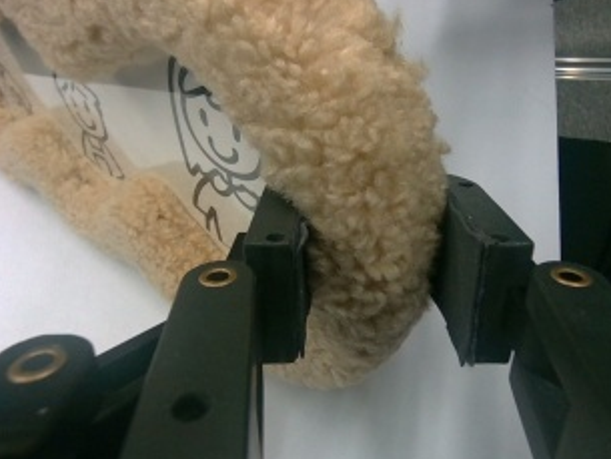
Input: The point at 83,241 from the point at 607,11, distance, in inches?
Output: ~50.4 in
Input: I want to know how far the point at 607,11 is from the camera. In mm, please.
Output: I'd say 1003 mm.
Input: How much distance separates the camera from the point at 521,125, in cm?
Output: Roughly 19.6 cm from the viewpoint.
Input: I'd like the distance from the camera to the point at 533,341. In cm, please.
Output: It's roughly 7.5 cm from the lens.
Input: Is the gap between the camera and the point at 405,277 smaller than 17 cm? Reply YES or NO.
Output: YES
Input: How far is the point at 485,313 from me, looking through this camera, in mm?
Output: The camera is 82 mm from the point at 485,313.
